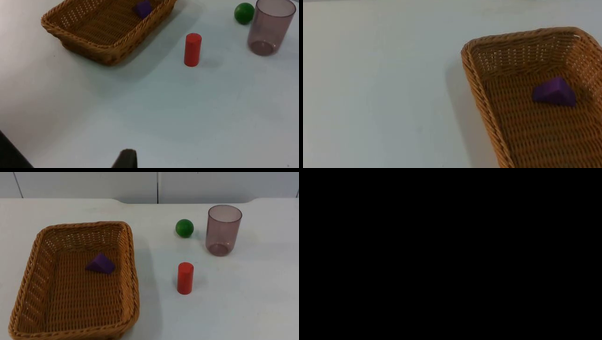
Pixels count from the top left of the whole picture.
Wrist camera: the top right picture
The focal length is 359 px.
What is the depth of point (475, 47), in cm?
54.3
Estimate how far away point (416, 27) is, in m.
0.690
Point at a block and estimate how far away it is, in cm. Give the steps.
Position in the image: (553, 93)
Edge pixels: (553, 104), (556, 77)
Span in pixels = √((556 − 553)² + (104 − 77)²) = 27 px
Actual span ≈ 3.9 cm
Depth = focal length × actual span / span in pixels = 359 × 3.9 / 27 = 51.9 cm
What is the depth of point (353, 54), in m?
0.644
